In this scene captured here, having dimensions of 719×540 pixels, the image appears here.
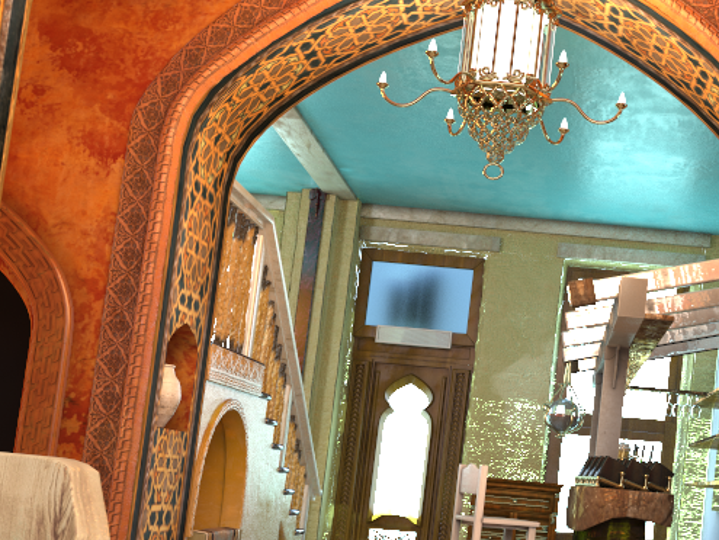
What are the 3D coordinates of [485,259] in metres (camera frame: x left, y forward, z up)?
(-1.55, 15.10, 0.13)

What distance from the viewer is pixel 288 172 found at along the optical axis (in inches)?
559

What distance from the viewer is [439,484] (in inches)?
583

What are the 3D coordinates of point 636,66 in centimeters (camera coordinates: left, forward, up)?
(-185, 830, 138)

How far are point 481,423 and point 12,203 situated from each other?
8.14 metres

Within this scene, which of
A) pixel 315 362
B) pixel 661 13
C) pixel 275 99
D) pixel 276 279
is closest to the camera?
pixel 661 13

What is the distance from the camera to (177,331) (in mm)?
8078

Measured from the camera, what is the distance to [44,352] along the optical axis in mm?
7391

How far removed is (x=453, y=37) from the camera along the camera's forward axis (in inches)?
367

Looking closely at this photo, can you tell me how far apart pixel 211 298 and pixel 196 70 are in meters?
1.57

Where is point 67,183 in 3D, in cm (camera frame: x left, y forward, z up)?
(165, 758, 48)

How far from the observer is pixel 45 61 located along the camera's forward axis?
7735 mm

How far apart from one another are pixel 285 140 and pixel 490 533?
498 centimetres

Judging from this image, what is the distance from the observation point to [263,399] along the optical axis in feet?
33.0

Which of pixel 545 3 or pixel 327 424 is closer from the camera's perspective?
pixel 545 3

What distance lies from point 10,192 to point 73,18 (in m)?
1.08

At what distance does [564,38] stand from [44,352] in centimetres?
419

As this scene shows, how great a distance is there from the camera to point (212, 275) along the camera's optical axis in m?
8.37

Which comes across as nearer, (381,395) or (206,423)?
(206,423)

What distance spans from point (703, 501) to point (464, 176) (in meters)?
4.83

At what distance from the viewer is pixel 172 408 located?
7782mm

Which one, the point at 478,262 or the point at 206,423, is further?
the point at 478,262

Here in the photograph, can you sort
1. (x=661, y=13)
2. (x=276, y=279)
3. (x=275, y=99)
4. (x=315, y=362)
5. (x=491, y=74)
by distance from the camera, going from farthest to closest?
(x=315, y=362)
(x=276, y=279)
(x=275, y=99)
(x=661, y=13)
(x=491, y=74)
